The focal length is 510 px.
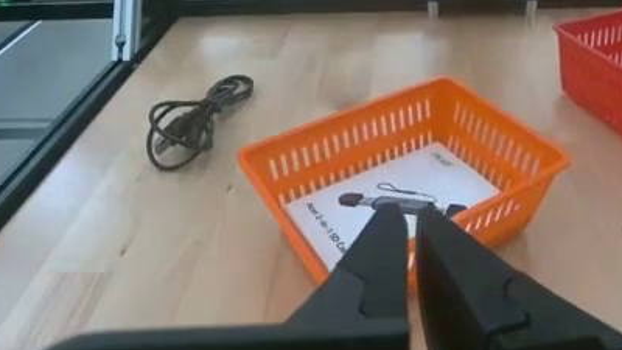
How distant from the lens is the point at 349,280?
0.230 feet

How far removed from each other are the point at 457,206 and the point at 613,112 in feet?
0.52

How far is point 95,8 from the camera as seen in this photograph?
614 mm

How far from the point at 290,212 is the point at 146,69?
11.13 inches

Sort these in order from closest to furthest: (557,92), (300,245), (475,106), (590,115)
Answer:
(300,245)
(475,106)
(590,115)
(557,92)

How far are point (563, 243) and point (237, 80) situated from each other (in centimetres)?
30.1

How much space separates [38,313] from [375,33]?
0.39 m

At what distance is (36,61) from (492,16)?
2.28 meters

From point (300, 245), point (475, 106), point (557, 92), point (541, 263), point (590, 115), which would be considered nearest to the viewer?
point (300, 245)

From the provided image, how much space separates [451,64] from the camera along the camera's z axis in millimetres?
460

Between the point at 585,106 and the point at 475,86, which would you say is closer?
the point at 585,106

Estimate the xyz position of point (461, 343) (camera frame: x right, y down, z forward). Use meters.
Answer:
(0.022, 0.024, 0.072)

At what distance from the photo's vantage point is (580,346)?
0.141 feet

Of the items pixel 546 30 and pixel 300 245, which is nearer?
pixel 300 245

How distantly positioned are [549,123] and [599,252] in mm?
131

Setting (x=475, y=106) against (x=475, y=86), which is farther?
(x=475, y=86)

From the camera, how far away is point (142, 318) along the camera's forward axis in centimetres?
28.3

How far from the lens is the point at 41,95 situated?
81.76 inches

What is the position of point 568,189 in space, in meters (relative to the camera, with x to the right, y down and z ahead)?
(0.170, 0.010, 0.316)

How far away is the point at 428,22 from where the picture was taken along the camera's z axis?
21.06 inches

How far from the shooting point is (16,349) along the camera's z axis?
279 millimetres

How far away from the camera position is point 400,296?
0.07 m

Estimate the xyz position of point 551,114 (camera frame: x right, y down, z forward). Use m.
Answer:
(0.191, -0.048, 0.381)
